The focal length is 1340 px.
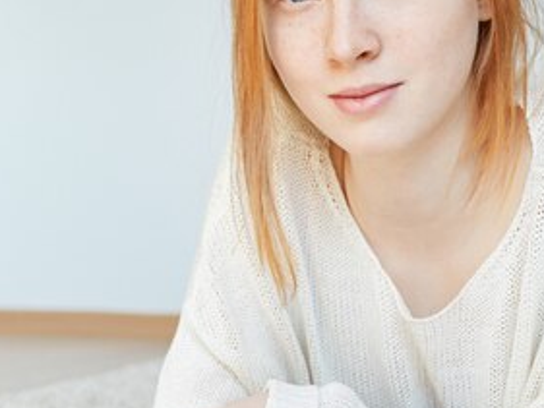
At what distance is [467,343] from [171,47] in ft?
7.86

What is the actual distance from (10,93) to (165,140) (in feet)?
1.50

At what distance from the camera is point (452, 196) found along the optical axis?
1.16 m

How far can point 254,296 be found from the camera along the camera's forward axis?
1171 mm

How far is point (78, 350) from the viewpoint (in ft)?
9.92

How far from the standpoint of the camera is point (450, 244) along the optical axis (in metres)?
1.17

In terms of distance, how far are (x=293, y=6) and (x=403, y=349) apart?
0.33m

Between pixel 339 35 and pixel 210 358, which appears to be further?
pixel 210 358

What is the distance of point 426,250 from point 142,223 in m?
2.36

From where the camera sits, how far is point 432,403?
121 cm

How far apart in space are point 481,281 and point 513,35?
0.20 m

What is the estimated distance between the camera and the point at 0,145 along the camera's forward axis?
11.8 feet

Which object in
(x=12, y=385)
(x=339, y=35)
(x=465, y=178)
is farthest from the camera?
(x=12, y=385)

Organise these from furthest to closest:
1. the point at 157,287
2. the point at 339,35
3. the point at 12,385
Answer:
1. the point at 157,287
2. the point at 12,385
3. the point at 339,35

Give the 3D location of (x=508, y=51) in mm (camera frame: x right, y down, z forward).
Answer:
(194, -126, 1107)

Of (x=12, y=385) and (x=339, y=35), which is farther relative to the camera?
(x=12, y=385)

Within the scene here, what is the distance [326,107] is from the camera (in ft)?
3.39

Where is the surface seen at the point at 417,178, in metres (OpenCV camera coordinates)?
(0.12, -0.02, 1.14)

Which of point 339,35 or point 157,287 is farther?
point 157,287

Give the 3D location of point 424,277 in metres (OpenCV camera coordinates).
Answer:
(0.13, 0.06, 1.17)

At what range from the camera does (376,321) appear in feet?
3.84

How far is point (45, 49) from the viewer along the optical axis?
11.6 ft

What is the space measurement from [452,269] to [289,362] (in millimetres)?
172
